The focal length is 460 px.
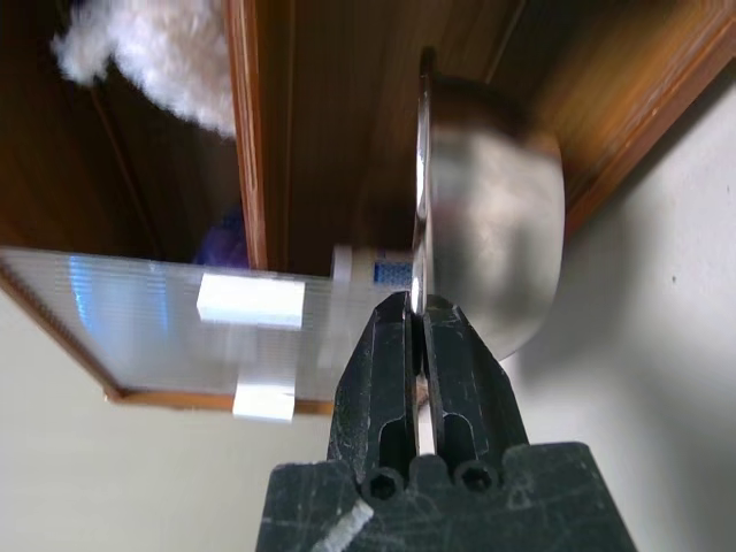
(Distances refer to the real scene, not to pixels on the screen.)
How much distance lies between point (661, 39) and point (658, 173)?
0.043 metres

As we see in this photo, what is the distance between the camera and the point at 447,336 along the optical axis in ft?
0.290

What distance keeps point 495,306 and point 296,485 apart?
0.274 feet

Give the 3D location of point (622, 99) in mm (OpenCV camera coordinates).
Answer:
(94, -64, 161)

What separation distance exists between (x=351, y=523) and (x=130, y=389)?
18.66 inches

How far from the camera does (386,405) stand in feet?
0.244

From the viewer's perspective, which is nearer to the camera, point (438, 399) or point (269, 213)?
point (438, 399)

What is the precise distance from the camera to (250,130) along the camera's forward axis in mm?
182

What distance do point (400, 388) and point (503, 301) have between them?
63 millimetres

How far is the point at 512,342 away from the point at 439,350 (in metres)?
0.072

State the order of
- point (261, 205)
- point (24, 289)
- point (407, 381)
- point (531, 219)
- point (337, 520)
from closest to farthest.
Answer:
point (337, 520) < point (407, 381) < point (531, 219) < point (261, 205) < point (24, 289)

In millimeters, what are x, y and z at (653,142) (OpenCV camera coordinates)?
(100, -46, 153)

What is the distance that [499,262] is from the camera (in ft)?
0.432

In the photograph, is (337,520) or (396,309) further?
(396,309)

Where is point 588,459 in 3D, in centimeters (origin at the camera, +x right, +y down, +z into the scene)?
(3.1, 2.5, 6.1)

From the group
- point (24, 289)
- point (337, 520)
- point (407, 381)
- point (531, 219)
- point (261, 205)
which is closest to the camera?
point (337, 520)

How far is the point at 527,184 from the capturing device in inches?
5.44

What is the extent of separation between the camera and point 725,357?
0.399 ft

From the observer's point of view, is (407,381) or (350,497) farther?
(407,381)

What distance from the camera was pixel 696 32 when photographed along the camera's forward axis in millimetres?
134

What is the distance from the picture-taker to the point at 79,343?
36.4 cm

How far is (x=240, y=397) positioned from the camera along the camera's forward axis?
17.56 inches

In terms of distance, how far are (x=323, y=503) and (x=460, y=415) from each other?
0.083 ft
